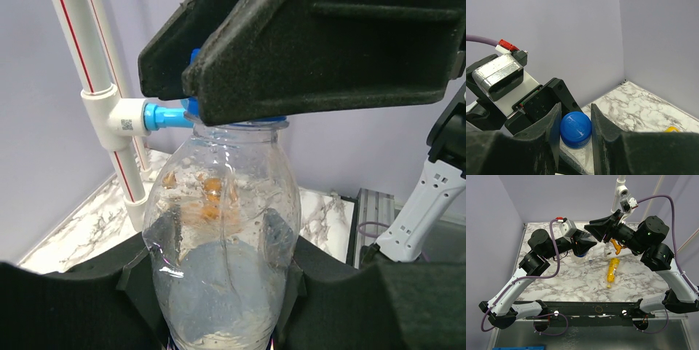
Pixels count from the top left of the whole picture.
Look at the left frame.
**From this vantage point, how far off is the spot at pixel (104, 17)?**
approx. 57.6 cm

**Checking: how far is the white PVC pole at (109, 109) from my camera right now?**
approx. 27.4 cm

**65 cm — is the blue fitting at (164, 117) closer than that to the camera? Yes or no?**
yes

**In terms of depth, which comes first from the camera: the spot at pixel (106, 92) or the spot at pixel (281, 315)?**
the spot at pixel (281, 315)

